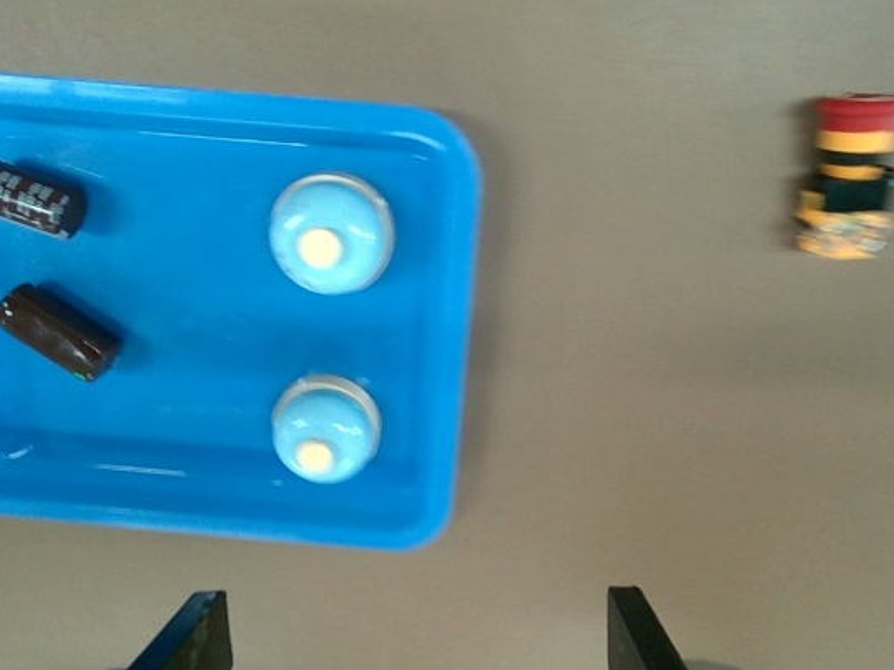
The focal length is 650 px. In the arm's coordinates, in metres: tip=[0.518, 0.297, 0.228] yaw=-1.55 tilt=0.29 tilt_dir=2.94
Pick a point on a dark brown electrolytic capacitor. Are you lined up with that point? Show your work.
Dark brown electrolytic capacitor: pixel (30, 313)
Spot straight below the gripper: (461, 332)
Gap right in the image ≈ -0.243 m
Gap up in the image ≈ 0.008 m
Image right, in the arm's axes = (cos(yaw), sin(yaw)) = (cos(-1.55), sin(-1.55)) = (0.021, -1.000)
Image up, in the arm's axes = (-sin(yaw), cos(yaw)) = (1.000, 0.021)
Move = gap right × image right + gap up × image up = -0.243 × (0.021, -1.000) + 0.008 × (1.000, 0.021) = (0.003, 0.243) m
Goal = tip + move = (0.518, 0.297) + (0.003, 0.243) = (0.521, 0.540) m
Distance to move = √(0.003² + 0.243²) = 0.243 m
Lined up (within 0.02 m)? 0.243 ≥ 0.02, so no
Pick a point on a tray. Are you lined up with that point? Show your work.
Tray: pixel (160, 446)
Spot straight below the gripper: (461, 332)
Gap right in the image ≈ -0.200 m
Gap up in the image ≈ -0.093 m
Image right, in the arm's axes = (cos(yaw), sin(yaw)) = (cos(-1.55), sin(-1.55)) = (0.021, -1.000)
Image up, in the arm's axes = (-sin(yaw), cos(yaw)) = (1.000, 0.021)
Move = gap right × image right + gap up × image up = -0.200 × (0.021, -1.000) + (-0.093) × (1.000, 0.021) = (-0.097, 0.198) m
Goal = tip + move = (0.518, 0.297) + (-0.097, 0.198) = (0.421, 0.495) m
Distance to move = √((-0.097)² + 0.198²) = 0.220 m
Lined up (within 0.02 m)? 0.220 ≥ 0.02, so no
